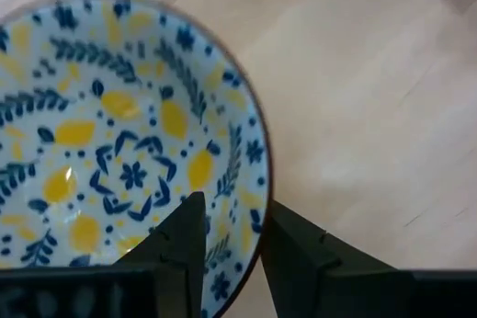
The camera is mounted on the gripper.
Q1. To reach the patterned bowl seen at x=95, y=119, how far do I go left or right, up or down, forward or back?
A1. 6.1 centimetres left, 2.4 centimetres up, 3.6 centimetres forward.

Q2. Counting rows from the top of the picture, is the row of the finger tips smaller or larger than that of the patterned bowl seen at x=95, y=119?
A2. Larger.

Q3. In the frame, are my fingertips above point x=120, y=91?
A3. No.

